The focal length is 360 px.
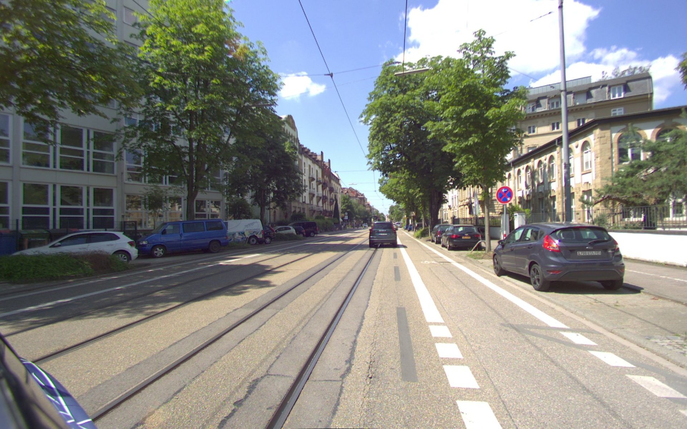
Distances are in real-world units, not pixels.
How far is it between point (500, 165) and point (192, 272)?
12.8 metres

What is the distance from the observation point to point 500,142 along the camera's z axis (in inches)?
642

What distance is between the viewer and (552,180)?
31767mm

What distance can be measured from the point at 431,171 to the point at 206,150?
18.2 metres

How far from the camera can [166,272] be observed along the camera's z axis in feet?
40.9

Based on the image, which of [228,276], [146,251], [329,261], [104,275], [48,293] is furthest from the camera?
[146,251]

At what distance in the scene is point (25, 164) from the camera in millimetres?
21085

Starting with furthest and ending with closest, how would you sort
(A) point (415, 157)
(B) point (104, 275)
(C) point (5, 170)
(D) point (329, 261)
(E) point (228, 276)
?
(A) point (415, 157)
(C) point (5, 170)
(D) point (329, 261)
(B) point (104, 275)
(E) point (228, 276)

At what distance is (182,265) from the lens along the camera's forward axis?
1510 centimetres

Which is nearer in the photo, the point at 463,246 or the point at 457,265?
the point at 457,265

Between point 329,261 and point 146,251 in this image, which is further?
point 146,251

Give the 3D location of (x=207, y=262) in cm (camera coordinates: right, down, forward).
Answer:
(-591, 215, 1613)

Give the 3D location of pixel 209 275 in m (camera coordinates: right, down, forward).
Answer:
(-3.97, 1.87, 11.00)

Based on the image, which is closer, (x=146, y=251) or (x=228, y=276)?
(x=228, y=276)

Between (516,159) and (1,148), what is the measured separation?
45152 mm

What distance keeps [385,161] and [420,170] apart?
19.4 feet

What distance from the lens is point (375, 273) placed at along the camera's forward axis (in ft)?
35.5

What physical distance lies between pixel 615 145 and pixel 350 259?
66.8 ft

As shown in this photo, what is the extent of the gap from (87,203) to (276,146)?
1569cm

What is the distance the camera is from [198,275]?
11245mm

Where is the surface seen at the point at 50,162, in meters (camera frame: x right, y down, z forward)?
(-20.48, -3.53, 25.46)

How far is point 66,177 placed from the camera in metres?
22.4

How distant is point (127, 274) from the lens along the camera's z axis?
12.5m
